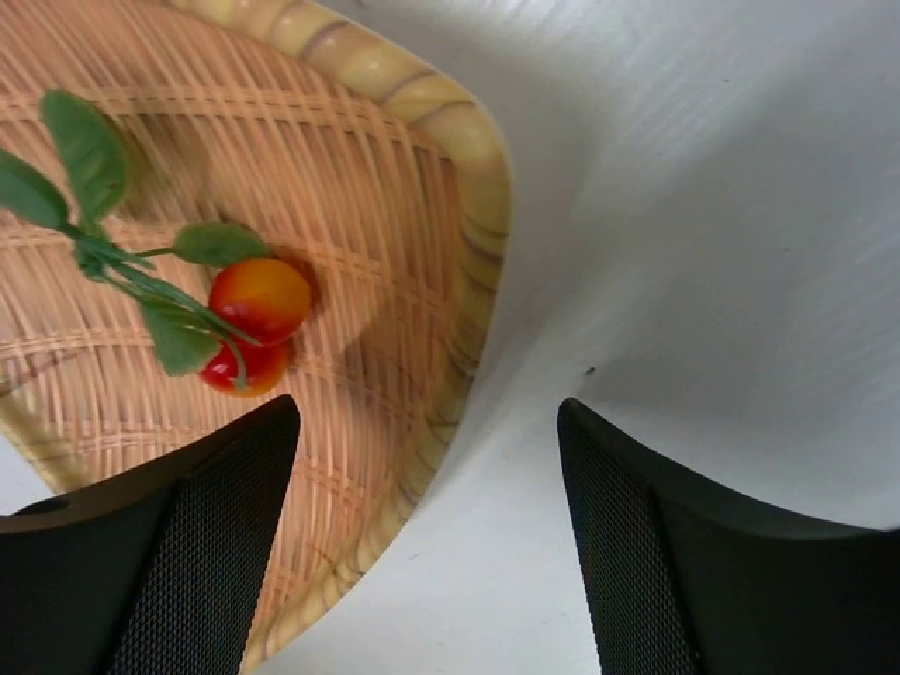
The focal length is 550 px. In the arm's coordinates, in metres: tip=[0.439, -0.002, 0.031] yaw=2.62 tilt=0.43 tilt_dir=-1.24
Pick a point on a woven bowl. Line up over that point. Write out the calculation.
Woven bowl: at (471, 183)
Spot straight below the gripper: (427, 407)
Offset right in the picture ≈ 0.018 m
Offset up in the picture ≈ 0.070 m
Picture right, in the arm's axes = (cos(yaw), sin(yaw)) = (cos(2.62), sin(2.62)) = (-0.867, 0.498)
Picture up, in the arm's axes = (-sin(yaw), cos(yaw)) = (-0.498, -0.867)
Move = offset right × picture right + offset up × picture up = 0.018 × (-0.867, 0.498) + 0.070 × (-0.498, -0.867) = (-0.050, -0.052) m
New position = tip + move = (0.439, -0.002) + (-0.050, -0.052) = (0.389, -0.054) m
Distance to move = √((-0.050)² + (-0.052)²) = 0.072 m
Lined up before the move (within 0.02 m)? 0.072 ≥ 0.02, so no
